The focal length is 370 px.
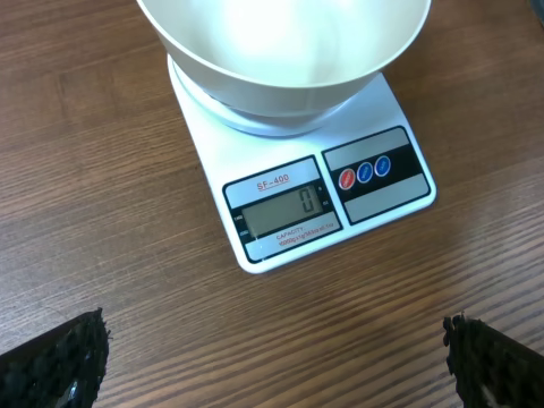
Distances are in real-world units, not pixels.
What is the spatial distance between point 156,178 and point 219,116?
0.064m

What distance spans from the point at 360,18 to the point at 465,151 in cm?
13.4

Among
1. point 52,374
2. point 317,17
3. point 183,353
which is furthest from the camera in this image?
point 317,17

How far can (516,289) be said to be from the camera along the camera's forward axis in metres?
0.263

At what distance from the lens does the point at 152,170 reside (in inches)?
10.47

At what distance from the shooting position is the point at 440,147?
29.0 cm

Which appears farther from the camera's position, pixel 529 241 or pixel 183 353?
pixel 529 241

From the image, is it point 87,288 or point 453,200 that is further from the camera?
point 453,200

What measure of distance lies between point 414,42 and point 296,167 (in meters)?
0.172

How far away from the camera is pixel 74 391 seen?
0.276 feet

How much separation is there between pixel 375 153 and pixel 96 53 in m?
0.226

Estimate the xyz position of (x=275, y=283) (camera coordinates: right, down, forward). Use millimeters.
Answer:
(3, 54, 251)

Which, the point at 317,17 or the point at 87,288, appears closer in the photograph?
the point at 87,288

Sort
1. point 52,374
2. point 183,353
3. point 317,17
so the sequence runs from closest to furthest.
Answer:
point 52,374 → point 183,353 → point 317,17

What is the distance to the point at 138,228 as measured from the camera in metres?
0.254

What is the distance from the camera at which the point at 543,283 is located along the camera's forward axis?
266 millimetres

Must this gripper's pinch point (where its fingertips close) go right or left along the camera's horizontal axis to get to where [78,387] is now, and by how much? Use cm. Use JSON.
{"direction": "left", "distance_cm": 4.7}

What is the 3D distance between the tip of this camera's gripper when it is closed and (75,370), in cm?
4.8

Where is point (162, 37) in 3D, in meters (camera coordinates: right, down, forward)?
(-0.052, -0.079, 0.177)

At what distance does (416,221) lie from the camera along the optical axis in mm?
271

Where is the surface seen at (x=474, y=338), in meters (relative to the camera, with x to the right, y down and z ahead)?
(0.049, 0.033, 0.087)

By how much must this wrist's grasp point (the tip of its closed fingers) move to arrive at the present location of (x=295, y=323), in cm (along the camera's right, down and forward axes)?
(1.3, 4.6, 15.0)

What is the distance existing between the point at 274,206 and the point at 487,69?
0.773ft

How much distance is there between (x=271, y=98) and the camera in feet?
0.611

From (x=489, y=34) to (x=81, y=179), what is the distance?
0.366 m

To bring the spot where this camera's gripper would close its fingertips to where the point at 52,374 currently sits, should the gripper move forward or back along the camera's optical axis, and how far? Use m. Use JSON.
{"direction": "back", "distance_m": 0.019}

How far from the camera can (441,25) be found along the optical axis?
0.325 metres
